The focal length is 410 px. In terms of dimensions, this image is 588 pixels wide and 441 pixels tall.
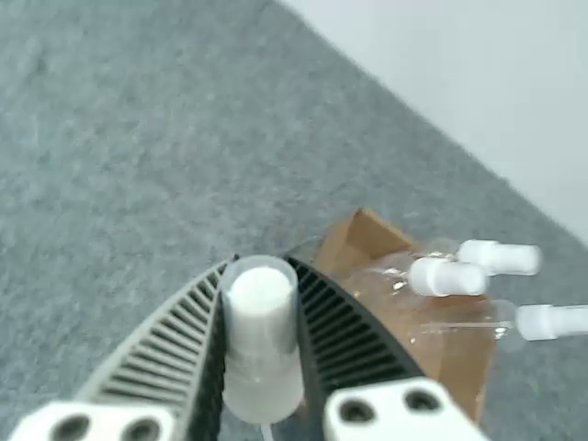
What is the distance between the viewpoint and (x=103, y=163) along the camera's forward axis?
305 mm

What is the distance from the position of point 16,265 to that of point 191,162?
13.9 centimetres

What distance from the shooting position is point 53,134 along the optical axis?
29.6 cm

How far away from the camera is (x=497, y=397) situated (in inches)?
14.56

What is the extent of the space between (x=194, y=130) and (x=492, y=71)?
0.970 ft

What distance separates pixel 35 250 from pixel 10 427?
0.343ft

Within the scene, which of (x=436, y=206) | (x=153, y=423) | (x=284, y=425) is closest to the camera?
(x=153, y=423)

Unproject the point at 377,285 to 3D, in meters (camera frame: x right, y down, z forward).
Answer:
(0.069, 0.050, 0.334)

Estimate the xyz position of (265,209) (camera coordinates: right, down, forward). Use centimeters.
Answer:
(-2.2, -1.2, 34.3)

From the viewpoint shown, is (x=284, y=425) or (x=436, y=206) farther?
(x=436, y=206)

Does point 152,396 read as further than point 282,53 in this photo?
No

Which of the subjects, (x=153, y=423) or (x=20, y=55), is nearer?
(x=153, y=423)

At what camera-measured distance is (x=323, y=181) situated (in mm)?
371

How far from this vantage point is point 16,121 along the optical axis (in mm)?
288

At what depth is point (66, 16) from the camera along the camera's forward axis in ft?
1.067

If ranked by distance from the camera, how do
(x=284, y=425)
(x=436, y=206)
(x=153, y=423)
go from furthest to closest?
(x=436, y=206)
(x=284, y=425)
(x=153, y=423)

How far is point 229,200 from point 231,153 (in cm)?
4.2

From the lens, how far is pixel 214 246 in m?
0.312

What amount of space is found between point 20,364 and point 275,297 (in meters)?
0.213

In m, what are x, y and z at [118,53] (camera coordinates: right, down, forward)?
(-0.139, -0.136, 0.334)

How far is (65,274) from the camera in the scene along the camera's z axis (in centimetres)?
26.9

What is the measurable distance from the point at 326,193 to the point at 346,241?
0.046m

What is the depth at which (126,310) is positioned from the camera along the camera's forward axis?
27.3 centimetres
